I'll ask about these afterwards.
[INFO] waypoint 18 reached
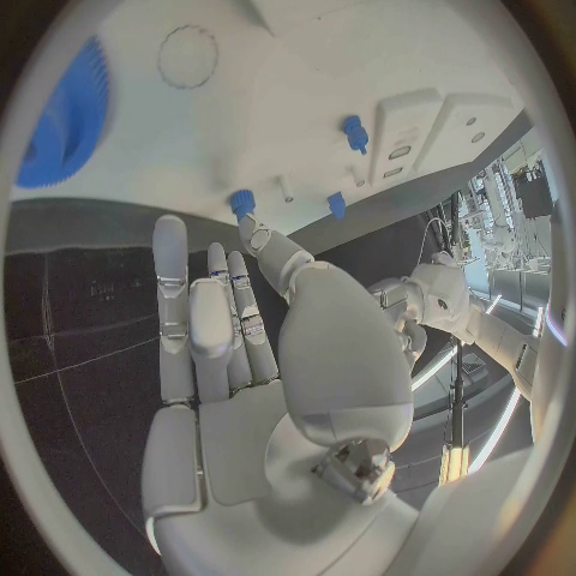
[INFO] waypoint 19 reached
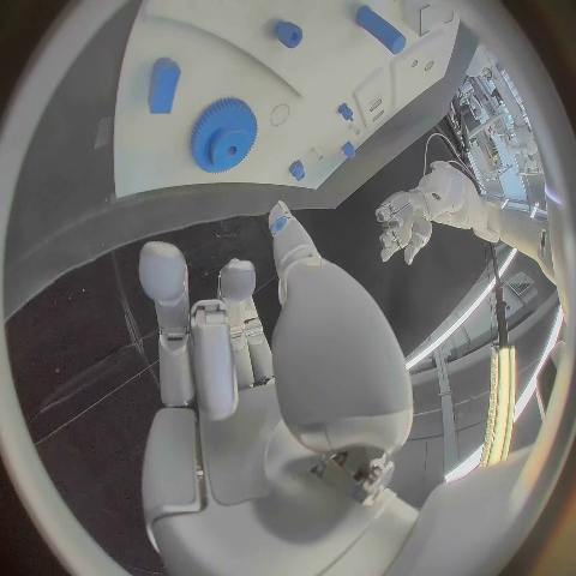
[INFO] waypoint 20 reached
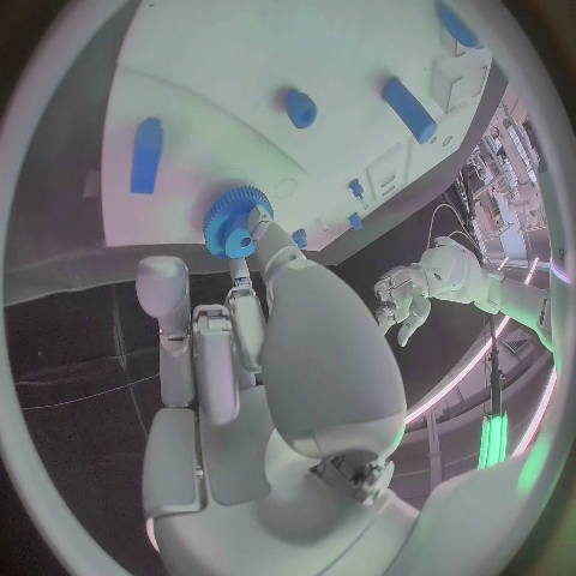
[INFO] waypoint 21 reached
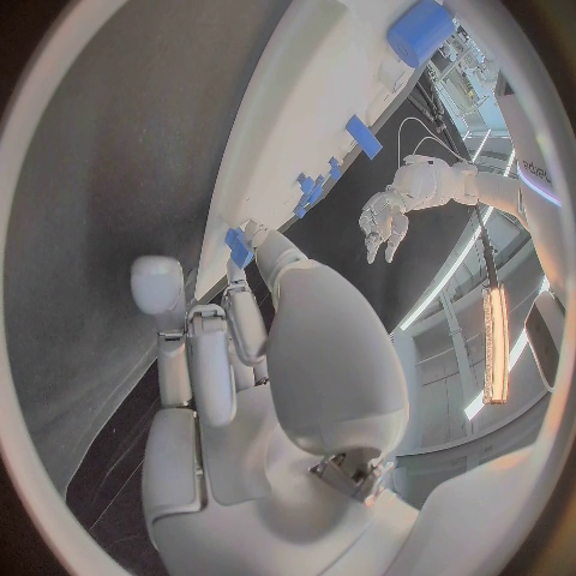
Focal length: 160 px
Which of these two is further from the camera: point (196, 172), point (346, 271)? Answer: Point (346, 271) is more distant.
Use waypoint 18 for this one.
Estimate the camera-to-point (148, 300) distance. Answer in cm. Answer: Somewhere near 49.4cm.
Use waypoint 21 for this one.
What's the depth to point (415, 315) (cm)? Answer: Somewhere near 201.6cm.
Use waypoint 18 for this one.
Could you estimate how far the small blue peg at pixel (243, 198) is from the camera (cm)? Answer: It's about 12.7cm away.
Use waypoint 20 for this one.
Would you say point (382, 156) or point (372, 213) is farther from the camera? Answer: Point (372, 213) lies farther out.
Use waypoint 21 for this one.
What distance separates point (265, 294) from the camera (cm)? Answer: Roughly 86.8cm.
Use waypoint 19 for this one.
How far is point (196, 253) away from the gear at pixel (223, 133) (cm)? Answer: ~65.2cm
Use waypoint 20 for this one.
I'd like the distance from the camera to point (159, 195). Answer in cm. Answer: Estimated at 8.5cm.
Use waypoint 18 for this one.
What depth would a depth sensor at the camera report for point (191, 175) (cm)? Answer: I'd say 9.0cm.
